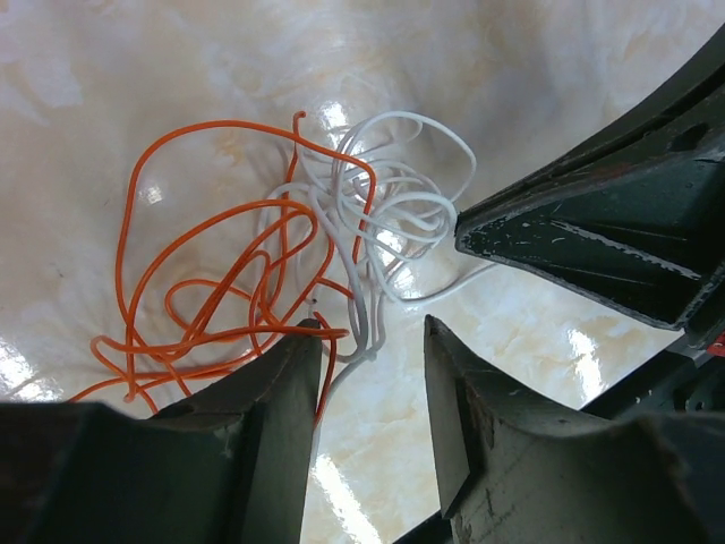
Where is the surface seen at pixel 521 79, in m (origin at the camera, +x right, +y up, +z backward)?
(0.069, 0.086, -0.197)

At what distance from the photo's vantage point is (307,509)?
0.671 ft

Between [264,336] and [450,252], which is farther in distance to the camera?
[450,252]

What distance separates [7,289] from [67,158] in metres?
0.05

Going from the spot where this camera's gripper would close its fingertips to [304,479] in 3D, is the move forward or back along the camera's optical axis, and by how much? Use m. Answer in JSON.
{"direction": "back", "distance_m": 0.041}

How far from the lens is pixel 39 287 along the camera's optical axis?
5.84 inches

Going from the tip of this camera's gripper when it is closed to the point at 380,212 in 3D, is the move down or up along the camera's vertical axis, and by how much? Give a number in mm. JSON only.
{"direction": "up", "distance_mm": 44}

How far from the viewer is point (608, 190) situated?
13.4 cm

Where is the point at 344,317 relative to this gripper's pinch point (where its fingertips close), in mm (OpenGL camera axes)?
(-11, 0, -42)

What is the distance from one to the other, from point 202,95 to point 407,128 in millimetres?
80

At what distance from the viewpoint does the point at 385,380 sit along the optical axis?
0.672 feet

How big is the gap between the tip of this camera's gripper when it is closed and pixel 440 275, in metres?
0.07

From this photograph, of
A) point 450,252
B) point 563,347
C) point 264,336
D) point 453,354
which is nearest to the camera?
point 453,354

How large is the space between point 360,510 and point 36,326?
161 mm

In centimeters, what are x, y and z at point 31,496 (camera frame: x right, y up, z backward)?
(-2.3, -1.5, -3.0)

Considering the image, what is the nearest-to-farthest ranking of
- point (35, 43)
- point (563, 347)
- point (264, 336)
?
point (35, 43) < point (264, 336) < point (563, 347)

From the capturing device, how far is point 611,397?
0.27 m

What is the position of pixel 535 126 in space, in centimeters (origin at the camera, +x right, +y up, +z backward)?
(7.8, 6.8, -20.5)

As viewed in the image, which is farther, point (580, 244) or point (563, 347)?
point (563, 347)

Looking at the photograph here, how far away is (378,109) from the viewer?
0.18 metres

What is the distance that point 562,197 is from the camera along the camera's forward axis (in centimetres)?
13.9

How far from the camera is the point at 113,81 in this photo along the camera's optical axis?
144 millimetres

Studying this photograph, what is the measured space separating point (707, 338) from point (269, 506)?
138mm

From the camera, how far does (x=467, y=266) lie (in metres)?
0.21

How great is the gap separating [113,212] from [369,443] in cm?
14.7

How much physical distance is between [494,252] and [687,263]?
0.195ft

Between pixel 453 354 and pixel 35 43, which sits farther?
pixel 35 43
